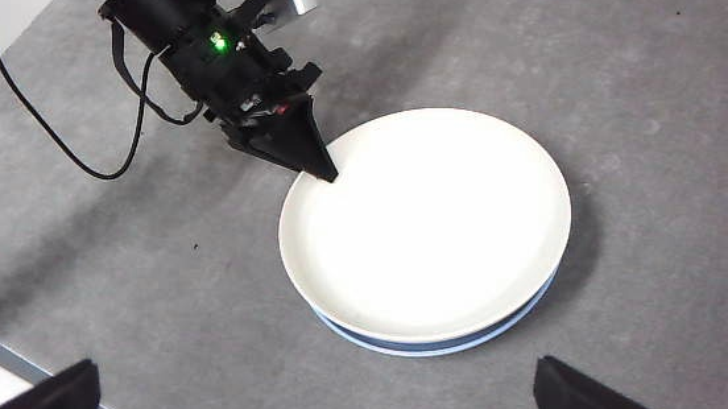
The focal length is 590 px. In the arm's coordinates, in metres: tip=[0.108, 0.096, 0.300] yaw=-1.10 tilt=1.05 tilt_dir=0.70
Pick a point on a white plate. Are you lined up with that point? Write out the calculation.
White plate: pixel (426, 219)
Where the gripper would land, going straight down: below the image
Offset right in the image: about -0.009 m
Offset up in the image: about 0.229 m
Image right, in the arm's axes = (cos(yaw), sin(yaw)) = (cos(-1.10), sin(-1.10)) = (0.454, -0.891)
Image up, in the arm's axes = (-sin(yaw), cos(yaw)) = (0.891, 0.454)
Move = offset right * image right + offset up * image up = -0.009 * (0.454, -0.891) + 0.229 * (0.891, 0.454) = (0.200, 0.112) m
Target = tip + move = (0.108, 0.096) + (0.200, 0.112) = (0.308, 0.208) m
Distance to move = sqrt(0.200^2 + 0.112^2) = 0.229 m
Lined up (within 0.02 m)? 0.229 >= 0.02, so no
